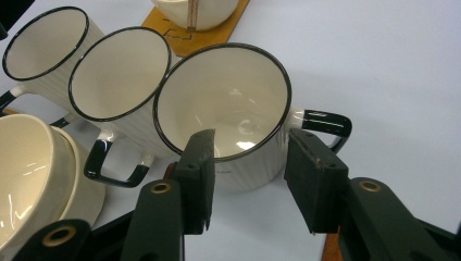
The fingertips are 113 millimetres off the work surface.
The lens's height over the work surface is 219 millimetres.
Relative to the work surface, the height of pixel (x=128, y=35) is 90 millimetres.
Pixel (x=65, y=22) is 83 millimetres above the work surface.
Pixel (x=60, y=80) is 84 millimetres above the work surface.
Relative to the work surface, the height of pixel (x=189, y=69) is 89 millimetres.
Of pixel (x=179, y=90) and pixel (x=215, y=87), pixel (x=215, y=87) is lower.
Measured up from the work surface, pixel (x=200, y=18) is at 38 millimetres.
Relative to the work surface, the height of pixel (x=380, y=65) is 0 millimetres.
